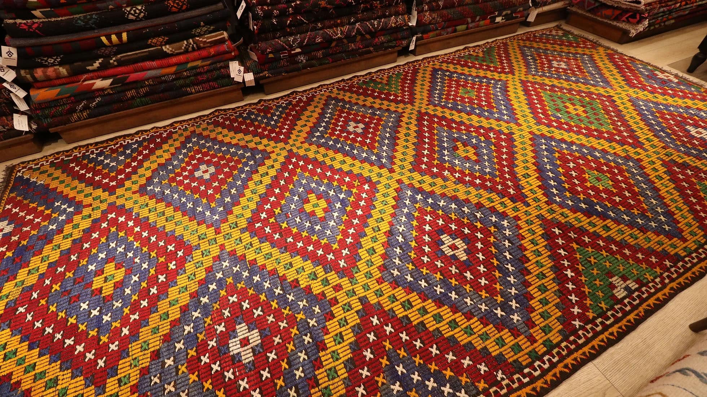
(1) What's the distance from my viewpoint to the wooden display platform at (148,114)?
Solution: 59.5 inches
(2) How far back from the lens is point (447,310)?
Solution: 38.8 inches
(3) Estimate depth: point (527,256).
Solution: 42.6 inches
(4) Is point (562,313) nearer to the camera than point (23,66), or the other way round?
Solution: Point (562,313)
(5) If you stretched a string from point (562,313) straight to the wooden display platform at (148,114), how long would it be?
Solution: 61.1 inches
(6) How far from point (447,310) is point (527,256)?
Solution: 11.5 inches
